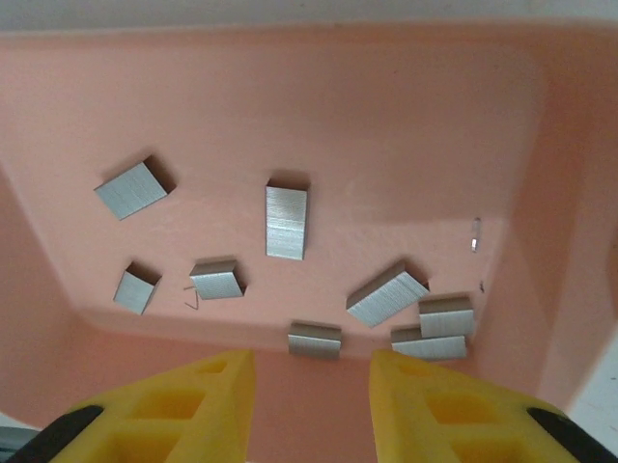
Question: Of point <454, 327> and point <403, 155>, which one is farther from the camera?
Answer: Point <454, 327>

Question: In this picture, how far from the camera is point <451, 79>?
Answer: Approximately 3.5 inches

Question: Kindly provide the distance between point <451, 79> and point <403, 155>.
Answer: Approximately 0.9 inches

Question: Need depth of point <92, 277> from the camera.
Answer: Approximately 5.7 inches

